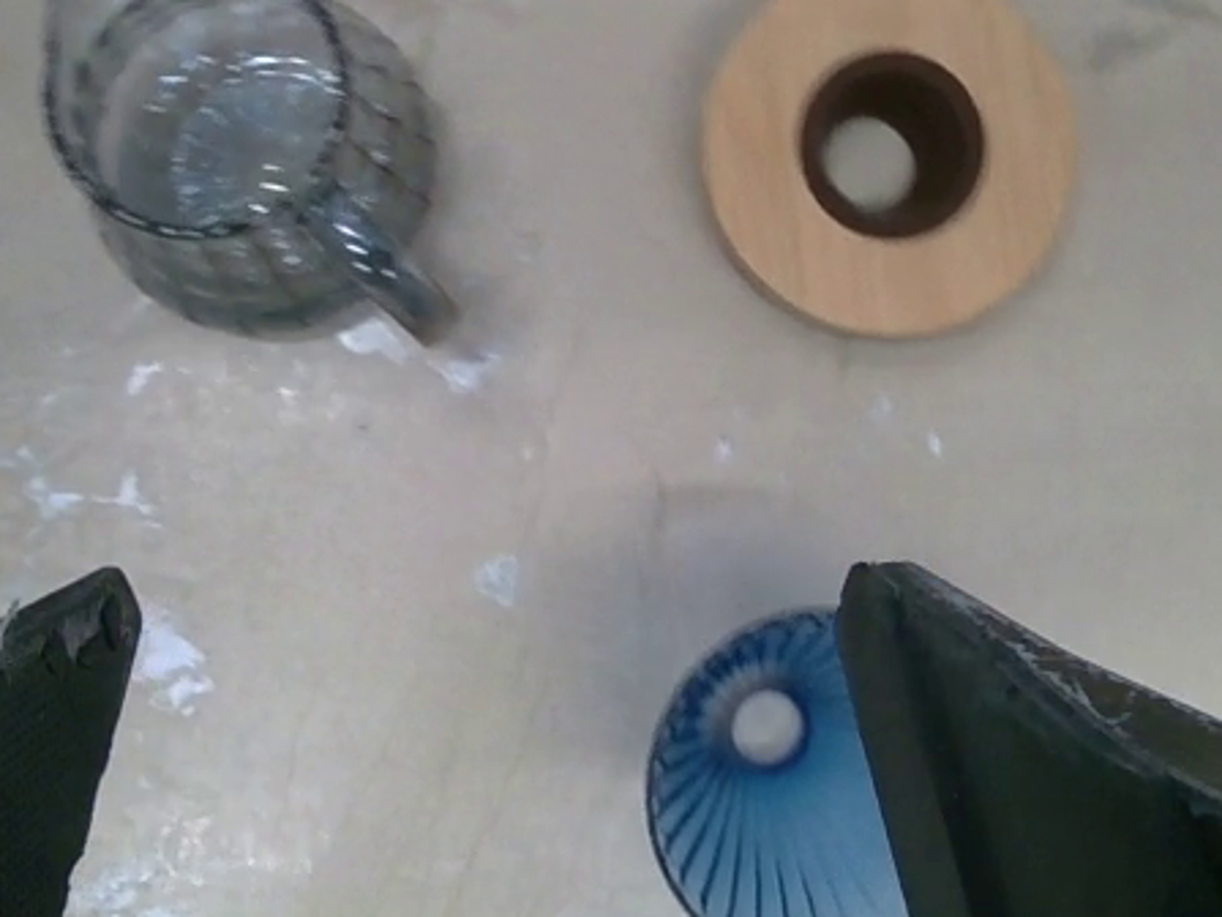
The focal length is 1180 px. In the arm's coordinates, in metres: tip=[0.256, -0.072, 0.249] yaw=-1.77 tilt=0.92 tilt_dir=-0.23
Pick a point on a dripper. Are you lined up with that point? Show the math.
Dripper: at (767, 841)
Where the gripper would land if lowered straight down: (514, 531)
Offset right in the image ≈ 0.075 m
Offset up in the image ≈ -0.090 m
Image right, in the arm's axes = (cos(yaw), sin(yaw)) = (cos(-1.77), sin(-1.77)) = (-0.198, -0.980)
Image up, in the arm's axes = (-sin(yaw), cos(yaw)) = (0.980, -0.198)
Move = offset right · image right + offset up · image up = 0.075 · (-0.198, -0.980) + (-0.090) · (0.980, -0.198) = (-0.103, -0.056) m
New position = tip + move = (0.256, -0.072) + (-0.103, -0.056) = (0.153, -0.128) m
Distance to move = √((-0.103)² + (-0.056)²) = 0.117 m
Lined up (within 0.02 m)? 0.117 ≥ 0.02, so no
